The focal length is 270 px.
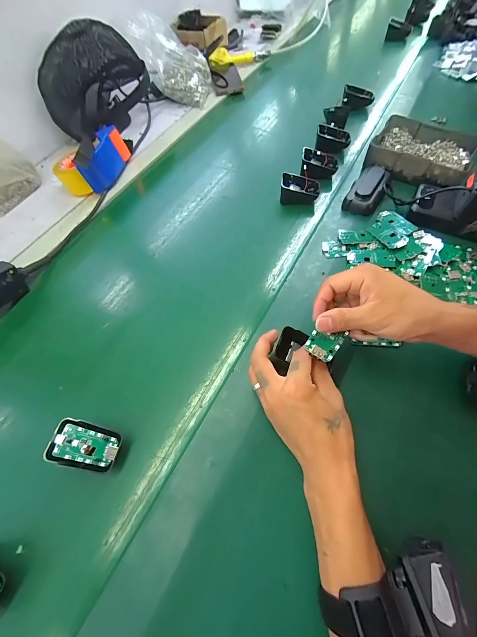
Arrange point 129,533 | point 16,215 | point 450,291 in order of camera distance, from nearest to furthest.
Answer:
point 129,533 < point 450,291 < point 16,215

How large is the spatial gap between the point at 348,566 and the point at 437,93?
3.057 ft

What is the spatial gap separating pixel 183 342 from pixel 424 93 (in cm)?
81.2

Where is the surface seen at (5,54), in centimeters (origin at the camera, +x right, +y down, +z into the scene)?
(-49.3, -55.8, 57.8)

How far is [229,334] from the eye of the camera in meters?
0.555

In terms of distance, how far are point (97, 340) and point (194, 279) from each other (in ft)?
0.710

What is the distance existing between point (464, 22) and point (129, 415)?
1316 millimetres

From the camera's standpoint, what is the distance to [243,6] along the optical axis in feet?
3.346

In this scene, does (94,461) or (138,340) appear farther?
(138,340)

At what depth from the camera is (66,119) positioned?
64.4cm

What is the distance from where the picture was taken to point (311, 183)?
1.588 ft

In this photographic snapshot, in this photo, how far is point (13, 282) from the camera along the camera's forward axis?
0.427m

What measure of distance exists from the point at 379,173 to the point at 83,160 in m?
0.524

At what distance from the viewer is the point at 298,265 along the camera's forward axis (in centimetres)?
40.8

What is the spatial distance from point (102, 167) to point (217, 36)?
0.623 meters

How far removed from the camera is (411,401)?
0.318 metres

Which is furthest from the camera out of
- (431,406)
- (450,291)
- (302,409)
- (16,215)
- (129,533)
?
(16,215)

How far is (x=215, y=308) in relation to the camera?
0.555 m

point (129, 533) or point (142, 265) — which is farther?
point (142, 265)

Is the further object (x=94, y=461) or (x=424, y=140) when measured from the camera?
(x=424, y=140)

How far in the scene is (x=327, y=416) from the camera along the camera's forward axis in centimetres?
24.2

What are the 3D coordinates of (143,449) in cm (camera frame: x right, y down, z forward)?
(-15.6, 21.5, 44.9)

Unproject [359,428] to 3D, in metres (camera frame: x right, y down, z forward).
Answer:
(0.142, 0.128, 0.318)
